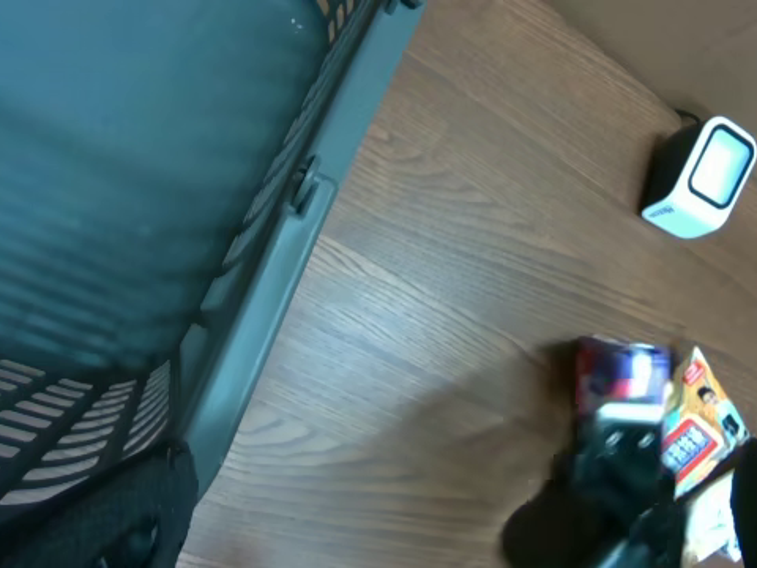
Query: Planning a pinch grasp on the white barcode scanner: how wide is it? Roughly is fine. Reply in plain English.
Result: My estimate is 0.11 m.
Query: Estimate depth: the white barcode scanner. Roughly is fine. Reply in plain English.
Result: It's 0.57 m away.
